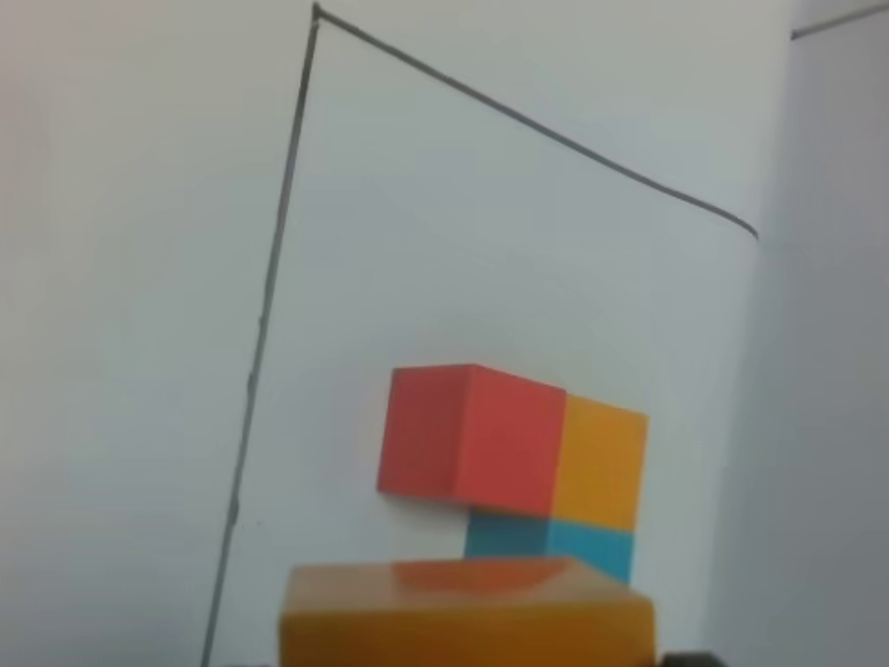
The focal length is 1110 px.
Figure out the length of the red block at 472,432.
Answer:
5.5 centimetres
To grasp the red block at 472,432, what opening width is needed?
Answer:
3.9 centimetres
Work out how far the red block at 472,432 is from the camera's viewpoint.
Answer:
32.4 centimetres
